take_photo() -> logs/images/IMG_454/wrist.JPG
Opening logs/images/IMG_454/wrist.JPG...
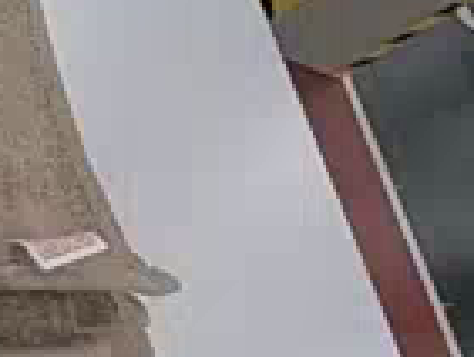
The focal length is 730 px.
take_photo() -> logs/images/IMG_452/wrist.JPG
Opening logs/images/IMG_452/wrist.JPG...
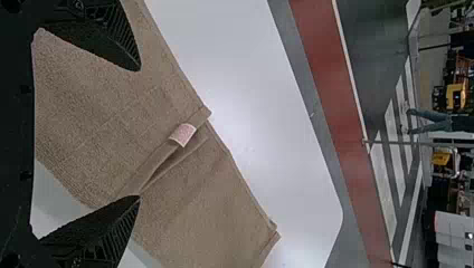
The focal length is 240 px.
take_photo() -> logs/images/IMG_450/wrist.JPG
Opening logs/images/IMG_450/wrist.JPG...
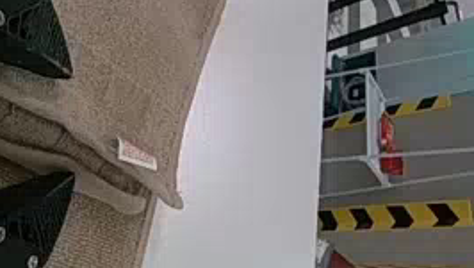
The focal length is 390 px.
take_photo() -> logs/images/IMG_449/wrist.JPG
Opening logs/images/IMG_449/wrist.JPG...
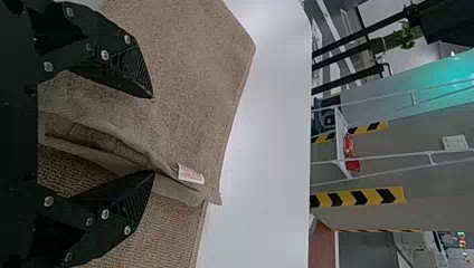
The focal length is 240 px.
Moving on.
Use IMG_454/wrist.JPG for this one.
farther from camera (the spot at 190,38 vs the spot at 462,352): The spot at 462,352.
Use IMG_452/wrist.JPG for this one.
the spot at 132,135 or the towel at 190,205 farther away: The towel at 190,205.
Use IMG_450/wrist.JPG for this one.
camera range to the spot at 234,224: 12.7 inches.
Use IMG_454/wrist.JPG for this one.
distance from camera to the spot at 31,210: 10.1 inches.
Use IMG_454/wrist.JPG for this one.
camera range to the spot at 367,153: 120.8 inches.
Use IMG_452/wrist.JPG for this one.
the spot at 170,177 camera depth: 11.7 inches.
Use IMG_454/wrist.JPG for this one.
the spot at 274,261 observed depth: 15.1 inches.
